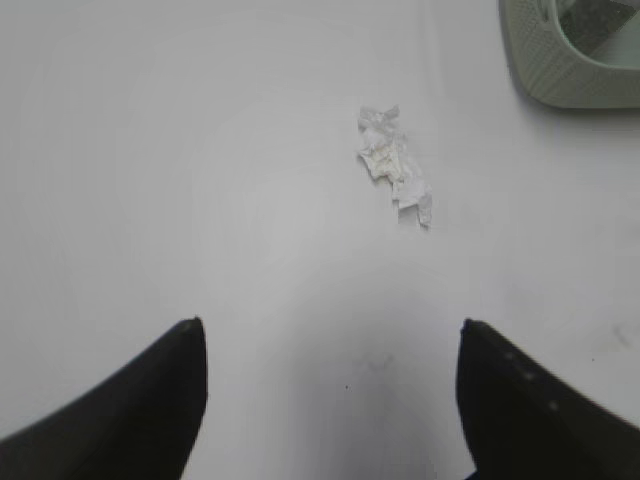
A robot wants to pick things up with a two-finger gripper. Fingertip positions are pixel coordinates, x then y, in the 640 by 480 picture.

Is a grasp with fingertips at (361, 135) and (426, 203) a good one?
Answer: No

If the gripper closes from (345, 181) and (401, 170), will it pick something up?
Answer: No

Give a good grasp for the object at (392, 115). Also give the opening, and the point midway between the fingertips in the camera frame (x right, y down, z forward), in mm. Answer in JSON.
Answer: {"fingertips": [[350, 177], [429, 152]], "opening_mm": 61, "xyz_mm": [50, -45, 363]}

